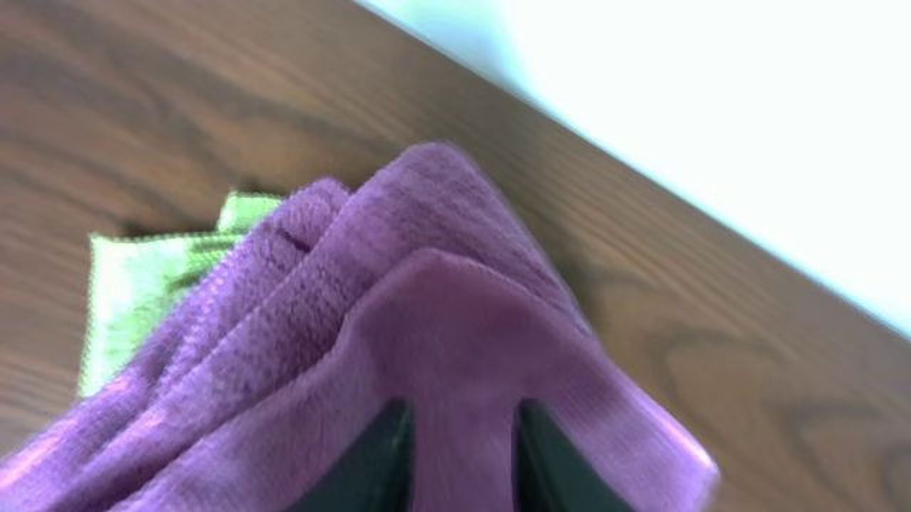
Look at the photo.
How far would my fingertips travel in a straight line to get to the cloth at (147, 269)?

0.139 m

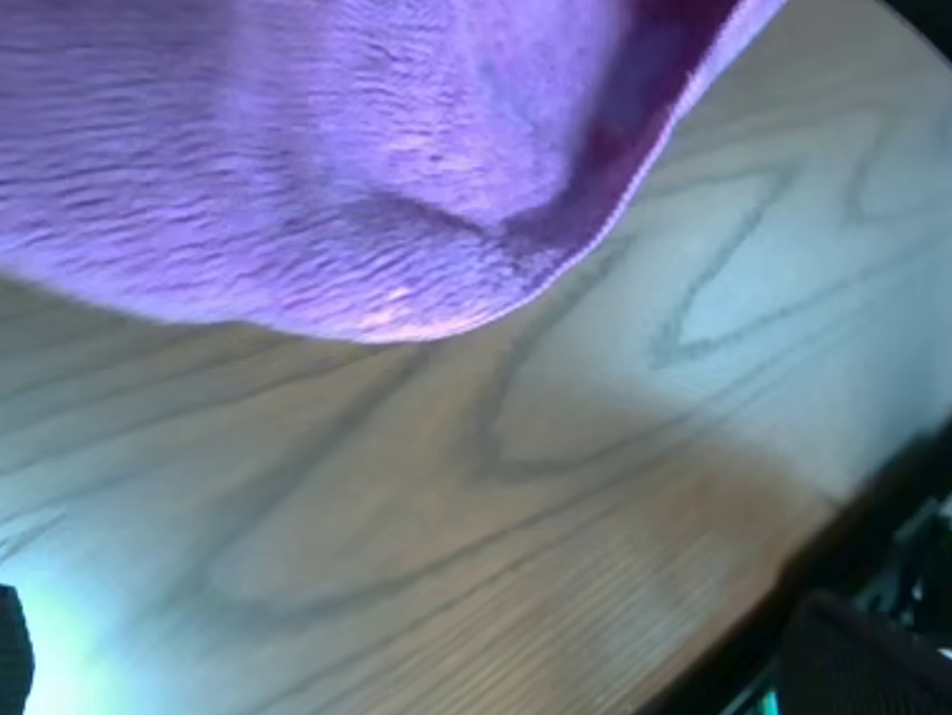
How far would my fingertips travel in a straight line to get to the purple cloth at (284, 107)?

0.129 m

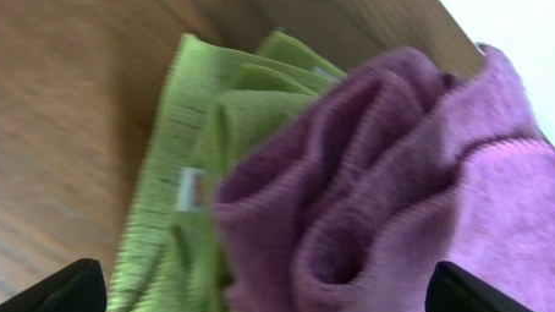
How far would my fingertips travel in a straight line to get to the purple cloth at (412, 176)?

0.069 m

